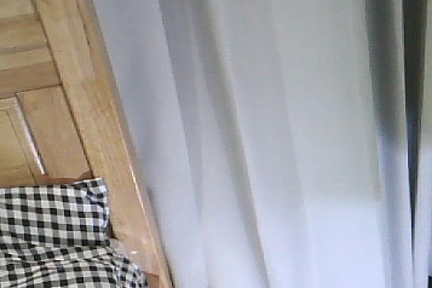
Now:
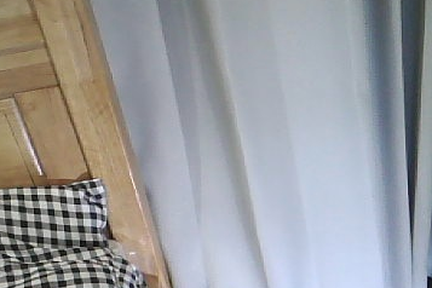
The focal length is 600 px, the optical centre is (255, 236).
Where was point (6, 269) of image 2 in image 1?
[8, 268]
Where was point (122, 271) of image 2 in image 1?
[124, 270]
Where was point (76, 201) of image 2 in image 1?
[78, 200]
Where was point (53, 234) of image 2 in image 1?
[55, 233]
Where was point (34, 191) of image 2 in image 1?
[36, 190]
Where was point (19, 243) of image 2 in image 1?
[21, 242]
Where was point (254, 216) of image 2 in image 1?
[256, 215]
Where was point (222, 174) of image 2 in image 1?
[223, 174]
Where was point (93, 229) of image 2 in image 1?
[95, 228]
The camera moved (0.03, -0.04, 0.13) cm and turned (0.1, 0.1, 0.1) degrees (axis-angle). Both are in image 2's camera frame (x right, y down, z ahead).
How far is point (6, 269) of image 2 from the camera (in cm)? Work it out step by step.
Same point in image 1: (8, 268)
Lens distortion: small
Corrected for the turn = (8, 268) rotated by (-0.1, -0.1, -0.1) degrees = (7, 270)
Shift in x = 7 - 6 = 1 px, too small to triangulate
Depth by eye ≈ 82.1 cm
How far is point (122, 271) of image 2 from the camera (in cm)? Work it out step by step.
Same point in image 1: (124, 270)
Lens distortion: small
Corrected for the turn = (124, 270) rotated by (-0.1, -0.1, -0.1) degrees = (123, 271)
Shift in x = 123 - 122 = 1 px, too small to triangulate
Depth by eye ≈ 89.1 cm
